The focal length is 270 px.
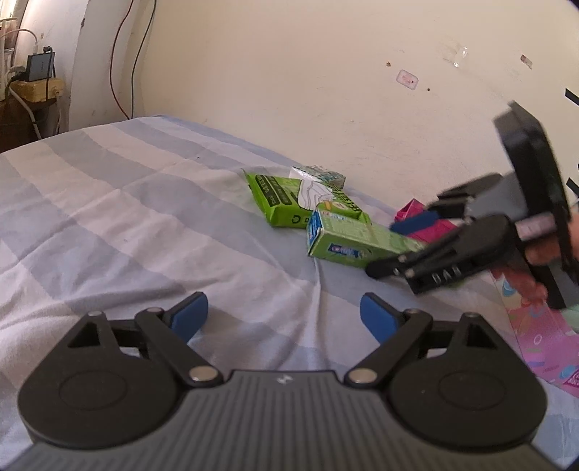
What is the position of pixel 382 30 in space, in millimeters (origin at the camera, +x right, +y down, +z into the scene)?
(156, -320, 311)

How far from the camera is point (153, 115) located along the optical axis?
46.8 cm

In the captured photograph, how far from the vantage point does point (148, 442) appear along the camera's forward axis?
3.6 centimetres

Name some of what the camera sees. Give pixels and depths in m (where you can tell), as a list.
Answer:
- pink packet (434, 232)
- small teal patterned box (318, 174)
- colourful printed sheet (543, 344)
- bright green pouch (286, 199): 0.250 m

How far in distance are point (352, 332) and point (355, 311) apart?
0.022 m

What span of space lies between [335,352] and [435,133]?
38.4 cm

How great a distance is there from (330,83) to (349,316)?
357 millimetres

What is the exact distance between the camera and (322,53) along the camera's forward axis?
355 millimetres

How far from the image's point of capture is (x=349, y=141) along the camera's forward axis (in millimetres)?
413

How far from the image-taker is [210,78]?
0.413 m

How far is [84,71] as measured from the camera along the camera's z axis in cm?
33.3

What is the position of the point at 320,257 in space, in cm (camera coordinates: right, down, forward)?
(3.2, 2.0, 22.9)

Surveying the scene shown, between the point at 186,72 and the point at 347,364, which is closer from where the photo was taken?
the point at 347,364

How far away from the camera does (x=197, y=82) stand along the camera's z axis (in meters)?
0.420

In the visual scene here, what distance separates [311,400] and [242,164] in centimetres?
33.1

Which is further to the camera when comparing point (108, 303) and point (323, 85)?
point (323, 85)

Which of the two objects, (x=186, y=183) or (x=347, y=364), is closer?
(x=347, y=364)

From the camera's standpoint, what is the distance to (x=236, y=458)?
0.036 metres
